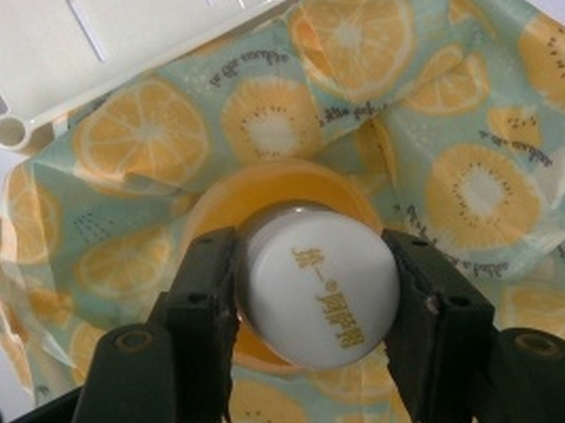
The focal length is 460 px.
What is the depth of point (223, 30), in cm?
20.4
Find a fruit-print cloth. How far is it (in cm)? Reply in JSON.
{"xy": [439, 94], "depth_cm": 20.7}
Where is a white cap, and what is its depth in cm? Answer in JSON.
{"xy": [320, 280], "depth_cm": 9.0}
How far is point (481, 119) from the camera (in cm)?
20.4
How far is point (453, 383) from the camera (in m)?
0.078
